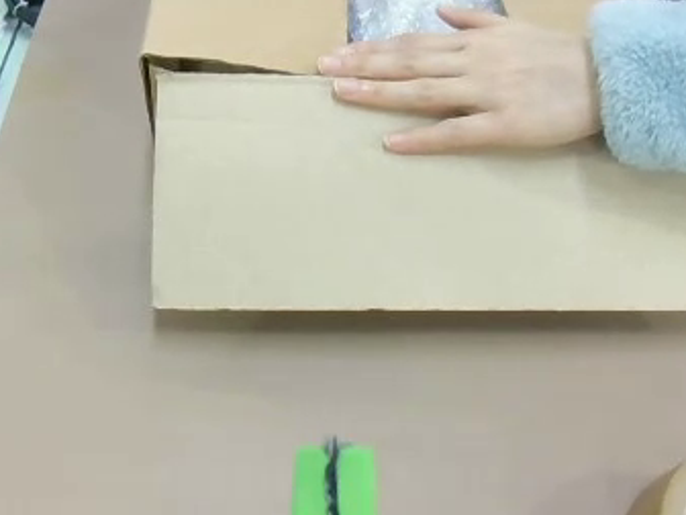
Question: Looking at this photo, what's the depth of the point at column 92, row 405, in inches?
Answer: 14 inches

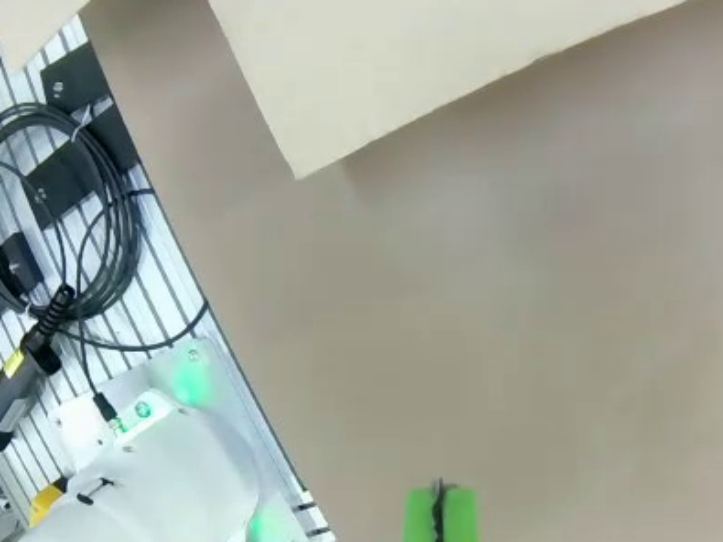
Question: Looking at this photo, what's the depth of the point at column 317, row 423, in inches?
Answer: 16 inches

